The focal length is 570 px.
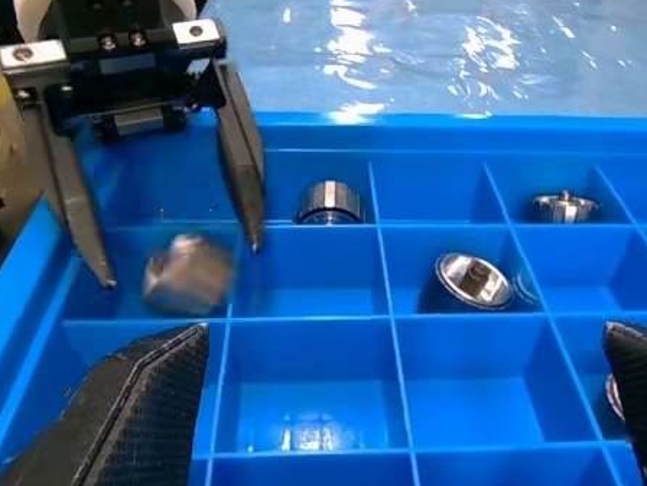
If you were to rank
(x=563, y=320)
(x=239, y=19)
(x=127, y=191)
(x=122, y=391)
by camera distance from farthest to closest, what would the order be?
(x=239, y=19), (x=127, y=191), (x=563, y=320), (x=122, y=391)

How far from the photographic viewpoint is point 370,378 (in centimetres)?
20.8

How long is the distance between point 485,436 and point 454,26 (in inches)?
16.63

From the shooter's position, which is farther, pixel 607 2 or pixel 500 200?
pixel 607 2

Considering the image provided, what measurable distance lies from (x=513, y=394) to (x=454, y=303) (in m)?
0.040

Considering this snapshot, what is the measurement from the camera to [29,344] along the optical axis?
0.168m

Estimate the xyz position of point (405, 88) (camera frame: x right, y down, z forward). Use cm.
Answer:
(5.9, -11.1, 41.7)

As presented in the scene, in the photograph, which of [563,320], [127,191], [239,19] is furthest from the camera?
[239,19]

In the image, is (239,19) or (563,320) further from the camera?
(239,19)

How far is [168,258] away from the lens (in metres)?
0.201

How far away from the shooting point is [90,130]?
23.2cm

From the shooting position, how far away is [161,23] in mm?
204

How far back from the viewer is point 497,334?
196 mm

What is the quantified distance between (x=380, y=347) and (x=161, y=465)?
0.127 m

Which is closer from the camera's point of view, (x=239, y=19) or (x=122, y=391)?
(x=122, y=391)

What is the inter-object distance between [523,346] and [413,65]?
30.4 centimetres

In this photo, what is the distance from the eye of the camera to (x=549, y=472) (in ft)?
0.529

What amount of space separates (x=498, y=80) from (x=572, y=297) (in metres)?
0.245

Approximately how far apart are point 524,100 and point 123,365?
1.285ft

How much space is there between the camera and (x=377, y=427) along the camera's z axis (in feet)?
0.639

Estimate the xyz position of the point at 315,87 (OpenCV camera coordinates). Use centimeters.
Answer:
(-0.6, -11.1, 41.6)

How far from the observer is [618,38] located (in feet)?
1.687

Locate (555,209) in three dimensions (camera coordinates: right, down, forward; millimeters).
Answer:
(103, -15, 250)
